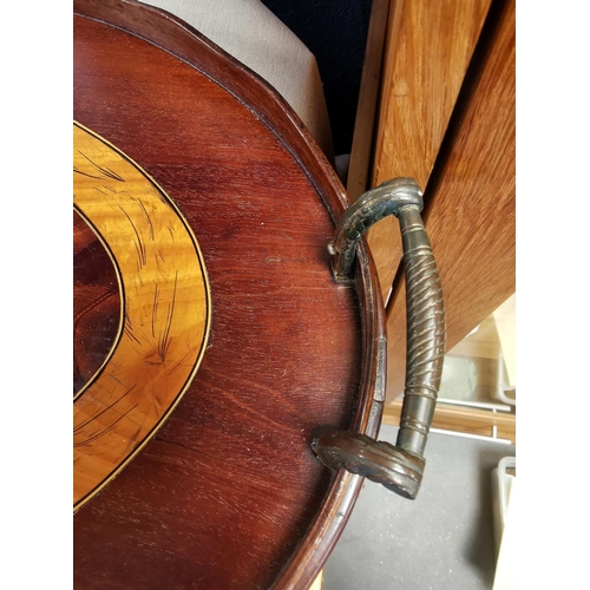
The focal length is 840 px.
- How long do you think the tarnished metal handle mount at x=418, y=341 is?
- Around 120mm long.
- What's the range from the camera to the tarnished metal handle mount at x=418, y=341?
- The tarnished metal handle mount at x=418, y=341 sits about 324mm away.
